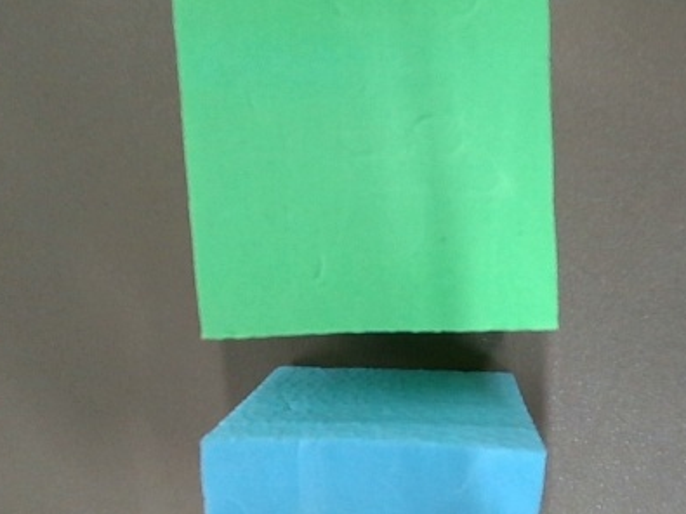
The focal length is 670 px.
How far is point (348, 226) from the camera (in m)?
0.11
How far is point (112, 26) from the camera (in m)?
0.16
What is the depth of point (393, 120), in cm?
10.4
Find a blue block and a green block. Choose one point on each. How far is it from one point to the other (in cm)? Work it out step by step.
Blue block: pixel (372, 495), depth ≈ 11.0 cm
Green block: pixel (369, 91), depth ≈ 10.3 cm
Gap in the image plane ≈ 6.4 cm
Depth gap = 11.0 - 10.3 = 0.7 cm
Total distance = √(gap in the image plane² + depth gap²) = √(6.4² + 0.7²) = 6.4 cm
